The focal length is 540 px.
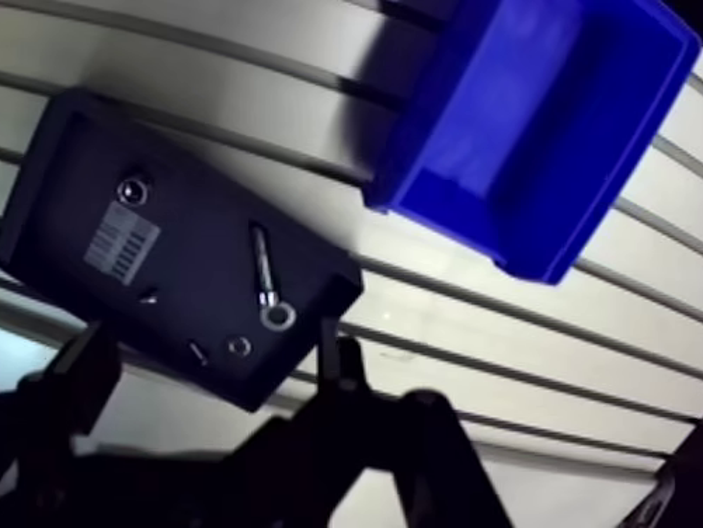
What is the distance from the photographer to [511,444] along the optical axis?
16.91 inches

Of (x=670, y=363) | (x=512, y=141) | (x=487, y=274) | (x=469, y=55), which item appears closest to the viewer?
(x=469, y=55)

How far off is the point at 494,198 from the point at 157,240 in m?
0.208

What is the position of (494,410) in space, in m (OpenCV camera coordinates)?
(0.115, 0.115, 0.407)

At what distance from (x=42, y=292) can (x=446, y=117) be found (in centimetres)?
26.2

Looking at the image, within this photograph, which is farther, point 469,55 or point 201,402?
point 201,402

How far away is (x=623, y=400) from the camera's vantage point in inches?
16.69

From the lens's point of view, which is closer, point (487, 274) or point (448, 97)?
point (448, 97)

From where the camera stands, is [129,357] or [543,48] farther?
[129,357]

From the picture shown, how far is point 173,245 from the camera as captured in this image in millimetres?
319

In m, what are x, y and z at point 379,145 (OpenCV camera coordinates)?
(0.016, -0.068, 0.303)

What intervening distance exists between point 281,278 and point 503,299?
149 millimetres

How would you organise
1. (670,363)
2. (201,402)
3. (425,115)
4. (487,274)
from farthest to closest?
1. (670,363)
2. (201,402)
3. (487,274)
4. (425,115)

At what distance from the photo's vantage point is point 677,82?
21.7cm

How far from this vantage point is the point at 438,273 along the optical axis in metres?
0.344

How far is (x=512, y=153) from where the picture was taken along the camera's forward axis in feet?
1.006

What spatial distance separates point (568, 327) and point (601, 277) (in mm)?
47

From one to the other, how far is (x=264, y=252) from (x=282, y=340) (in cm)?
7.0

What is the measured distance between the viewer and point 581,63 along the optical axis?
0.917 ft

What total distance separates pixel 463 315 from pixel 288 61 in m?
0.200

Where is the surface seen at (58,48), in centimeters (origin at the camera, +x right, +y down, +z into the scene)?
(-16.8, -12.7, 26.0)

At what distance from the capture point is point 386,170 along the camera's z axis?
273mm

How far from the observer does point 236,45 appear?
0.278 meters
